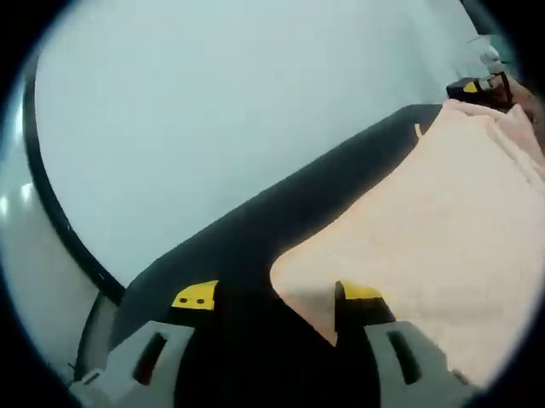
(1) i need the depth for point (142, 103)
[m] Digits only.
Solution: 0.256
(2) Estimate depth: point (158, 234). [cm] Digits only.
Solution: 36.0
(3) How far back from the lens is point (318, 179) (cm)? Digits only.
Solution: 33.5
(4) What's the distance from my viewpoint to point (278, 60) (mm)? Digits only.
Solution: 331
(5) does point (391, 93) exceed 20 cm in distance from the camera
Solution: yep
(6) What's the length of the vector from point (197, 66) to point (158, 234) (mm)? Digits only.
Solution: 392
